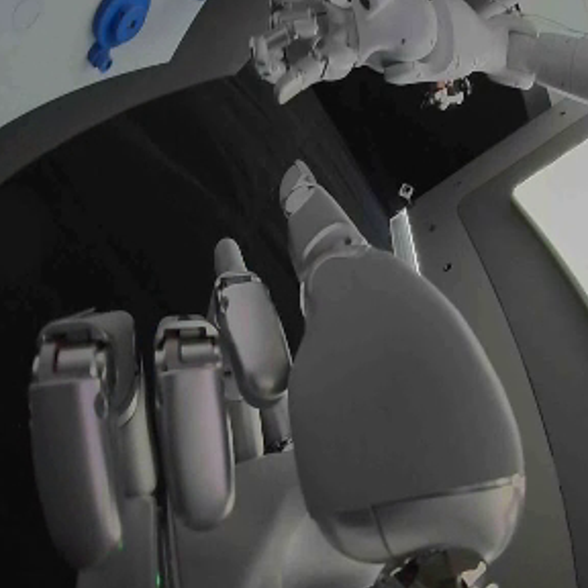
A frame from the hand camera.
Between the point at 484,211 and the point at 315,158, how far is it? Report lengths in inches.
64.3 inches.
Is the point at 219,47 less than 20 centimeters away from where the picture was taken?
No.
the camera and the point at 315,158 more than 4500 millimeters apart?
No.
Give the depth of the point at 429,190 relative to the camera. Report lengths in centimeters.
318.1 centimeters.
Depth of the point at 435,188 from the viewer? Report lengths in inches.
120.9 inches.
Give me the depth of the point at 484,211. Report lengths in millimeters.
2128 millimeters.
